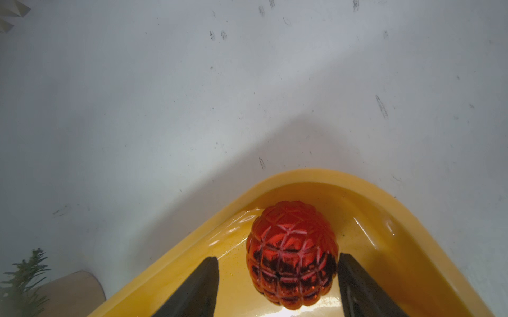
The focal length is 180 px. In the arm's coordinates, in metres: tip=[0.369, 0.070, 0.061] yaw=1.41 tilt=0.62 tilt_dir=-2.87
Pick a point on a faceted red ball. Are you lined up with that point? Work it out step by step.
Faceted red ball: at (291, 245)
Going straight down, the gripper lands at: (271, 265)
Offset right in the picture ≈ 0.011 m
Offset up in the picture ≈ 0.012 m
Picture right, in the arm's axes = (cos(yaw), sin(yaw)) = (cos(1.41), sin(1.41)) = (0.160, 0.987)
Picture up, in the arm's axes = (-sin(yaw), cos(yaw)) = (-0.987, 0.160)
Move = offset right × picture right + offset up × picture up = 0.011 × (0.160, 0.987) + 0.012 × (-0.987, 0.160) = (-0.010, 0.013) m
Goal = tip + move = (0.369, 0.070) + (-0.010, 0.013) = (0.359, 0.083) m
Distance to move = √((-0.010)² + 0.013²) = 0.016 m
Lined up (within 0.02 m)? 0.016 < 0.02, so yes
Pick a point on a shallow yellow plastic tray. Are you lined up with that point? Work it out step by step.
Shallow yellow plastic tray: at (378, 230)
Going straight down, the gripper lands at: (271, 265)
Offset right in the picture ≈ 0.064 m
Offset up in the picture ≈ 0.009 m
Picture right, in the arm's axes = (cos(yaw), sin(yaw)) = (cos(1.41), sin(1.41)) = (0.160, 0.987)
Picture up, in the arm's axes = (-sin(yaw), cos(yaw)) = (-0.987, 0.160)
Move = offset right × picture right + offset up × picture up = 0.064 × (0.160, 0.987) + 0.009 × (-0.987, 0.160) = (0.001, 0.065) m
Goal = tip + move = (0.369, 0.070) + (0.001, 0.065) = (0.370, 0.135) m
Distance to move = √(0.001² + 0.065²) = 0.065 m
Lined up (within 0.02 m)? 0.065 ≥ 0.02, so no
